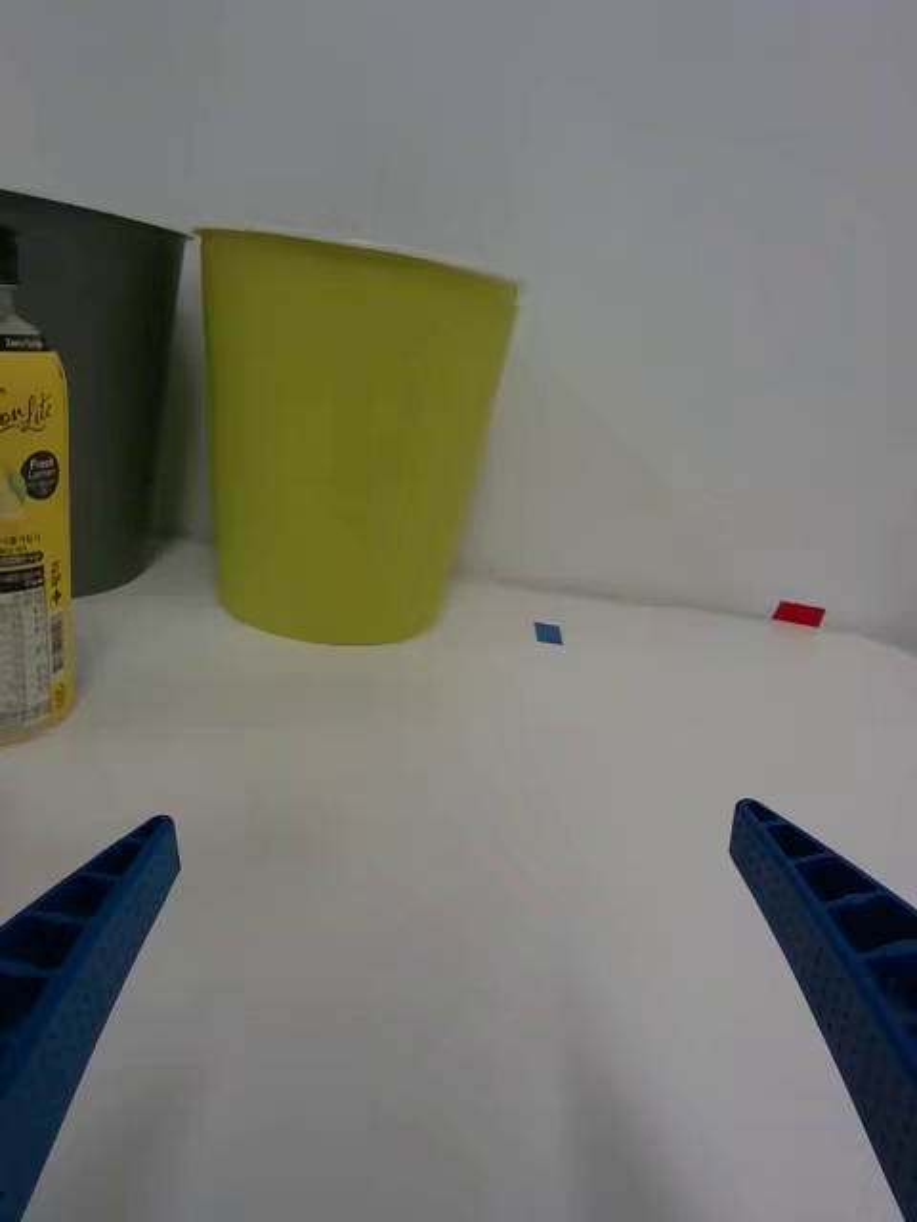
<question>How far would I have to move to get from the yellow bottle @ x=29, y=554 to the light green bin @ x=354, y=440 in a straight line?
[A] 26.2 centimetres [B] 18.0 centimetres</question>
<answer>B</answer>
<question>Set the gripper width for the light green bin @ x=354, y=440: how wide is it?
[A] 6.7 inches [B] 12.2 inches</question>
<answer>A</answer>
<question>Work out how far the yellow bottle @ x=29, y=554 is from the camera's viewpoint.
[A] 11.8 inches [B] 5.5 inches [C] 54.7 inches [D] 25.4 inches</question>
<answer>A</answer>
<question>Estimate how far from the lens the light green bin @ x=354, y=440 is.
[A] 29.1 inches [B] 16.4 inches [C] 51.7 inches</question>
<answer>B</answer>
